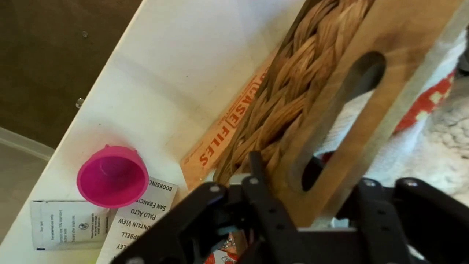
Quick check: width of the pink cup? The pink cup: about 6.2cm.
Say the depth of the pink cup. That's 27.2cm.
